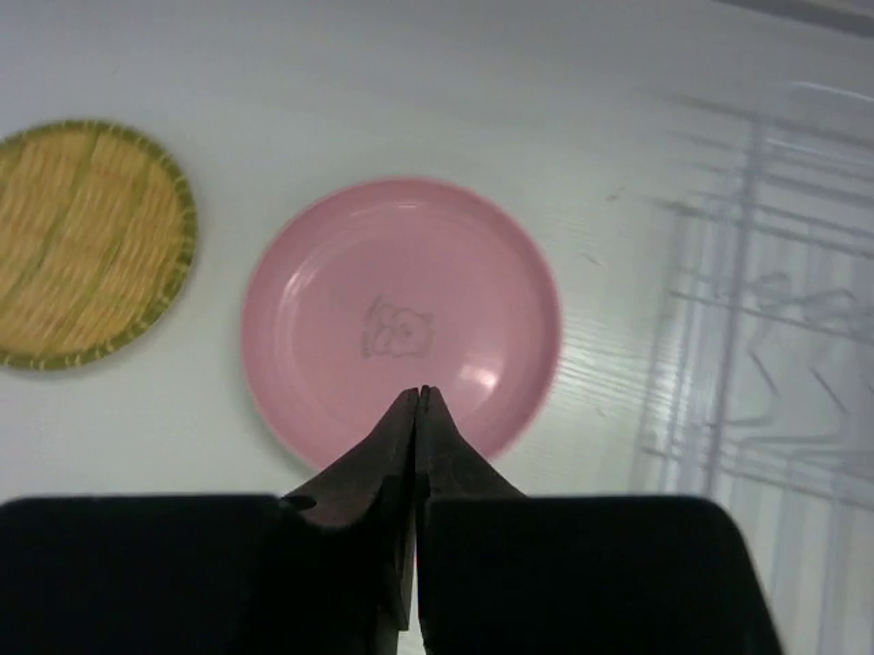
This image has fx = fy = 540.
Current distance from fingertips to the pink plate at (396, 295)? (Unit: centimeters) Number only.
22.2
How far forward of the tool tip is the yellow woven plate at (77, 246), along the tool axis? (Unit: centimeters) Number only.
20.0
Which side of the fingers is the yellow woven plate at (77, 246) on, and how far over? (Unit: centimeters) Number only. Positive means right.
-24.2
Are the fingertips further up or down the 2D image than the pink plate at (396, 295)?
down
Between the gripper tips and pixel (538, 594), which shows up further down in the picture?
pixel (538, 594)
